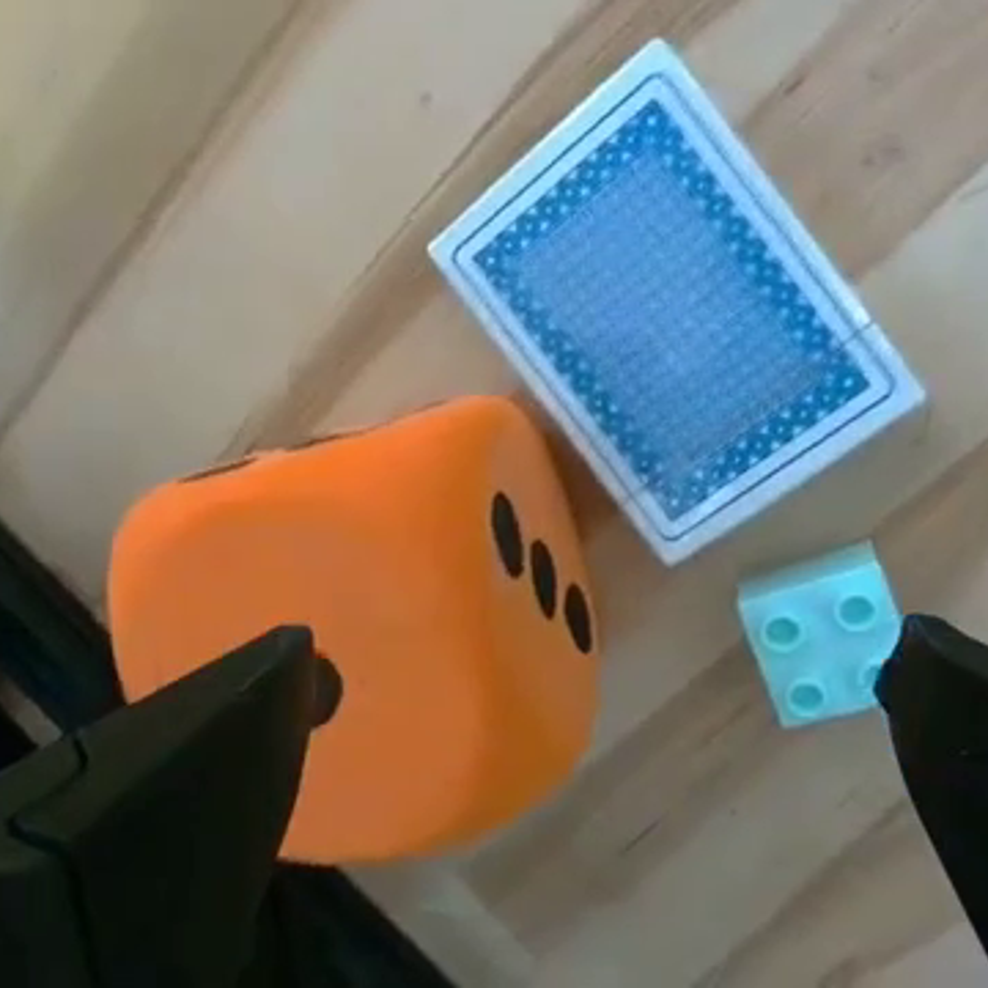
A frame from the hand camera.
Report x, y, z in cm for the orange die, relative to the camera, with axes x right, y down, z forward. (-2.8, 2.0, 15.6)
